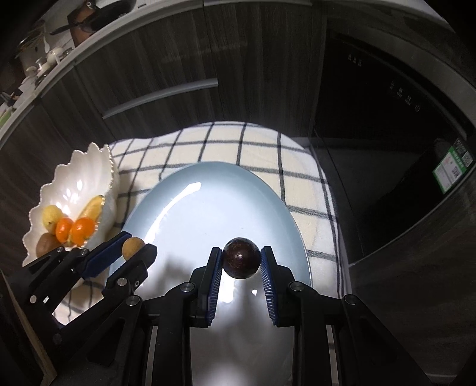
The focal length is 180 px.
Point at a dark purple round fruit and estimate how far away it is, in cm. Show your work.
Pixel: (242, 258)
Opposite edges: (242, 237), (242, 279)
Span in pixels = 279 − 237 = 42 px
Physical span ≈ 2.8 cm
Distance from the camera = focal length × physical span ÷ span in pixels = 180 × 2.8 ÷ 42 = 12.0 cm
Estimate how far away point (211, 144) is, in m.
0.298
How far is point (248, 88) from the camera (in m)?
0.628
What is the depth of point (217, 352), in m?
0.143
